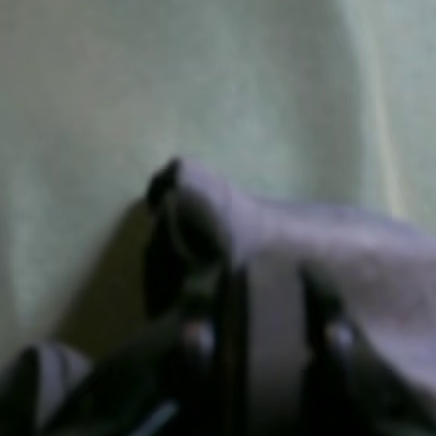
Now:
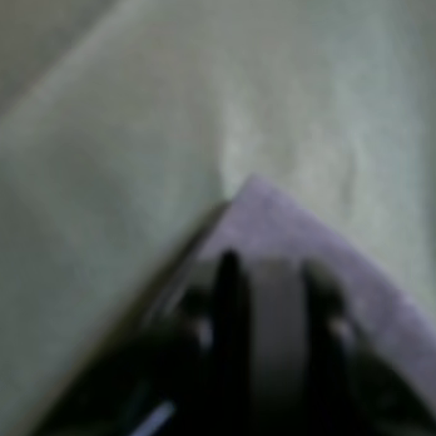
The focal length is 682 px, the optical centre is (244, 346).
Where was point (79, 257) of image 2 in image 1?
out of view
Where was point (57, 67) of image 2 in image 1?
out of view
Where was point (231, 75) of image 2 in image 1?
[8, 128]
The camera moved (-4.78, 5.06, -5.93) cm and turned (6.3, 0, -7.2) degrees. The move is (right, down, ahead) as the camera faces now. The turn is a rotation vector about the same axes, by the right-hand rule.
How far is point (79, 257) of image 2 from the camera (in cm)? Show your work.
Match in image 1: out of view, so can't triangulate
Estimated depth ≈ 20.6 cm
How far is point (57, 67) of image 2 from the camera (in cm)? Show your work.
Match in image 1: out of view, so can't triangulate
Estimated depth ≈ 21.7 cm
